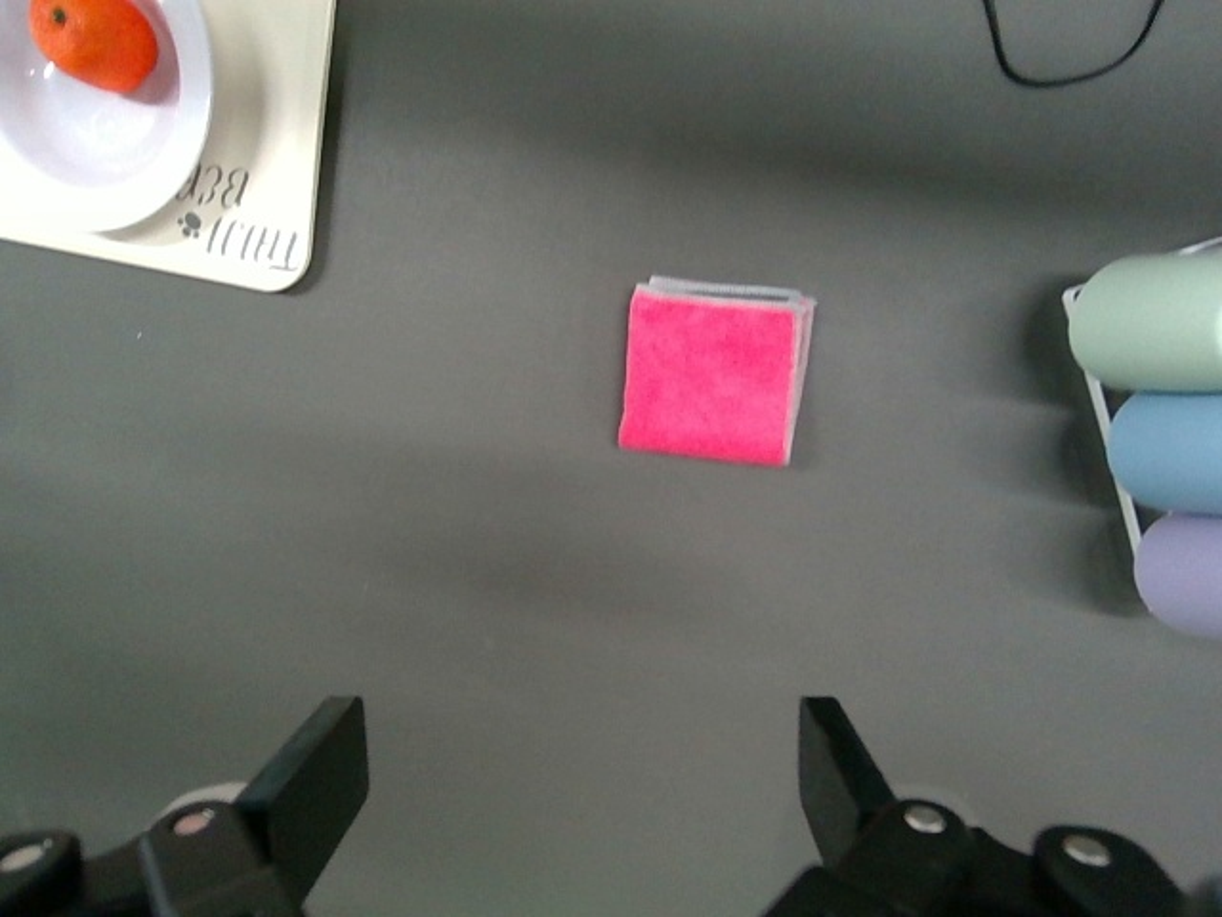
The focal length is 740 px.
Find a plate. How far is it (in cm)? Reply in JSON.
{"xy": [96, 161], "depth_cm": 57.7}
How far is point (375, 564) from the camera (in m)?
0.599
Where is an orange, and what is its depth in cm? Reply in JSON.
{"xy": [100, 39], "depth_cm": 50.6}
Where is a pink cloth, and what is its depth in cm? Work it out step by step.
Position in the image: (715, 352)
Edges: (626, 362), (801, 380)
Span in pixels = √((801 − 626)² + (380 − 362)²) = 176 px
Real span ≈ 12.1 cm
Distance from the camera = focal length × real span ÷ span in pixels = 740 × 12.1 ÷ 176 = 50.9 cm
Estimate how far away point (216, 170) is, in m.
0.562
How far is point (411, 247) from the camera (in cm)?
54.9
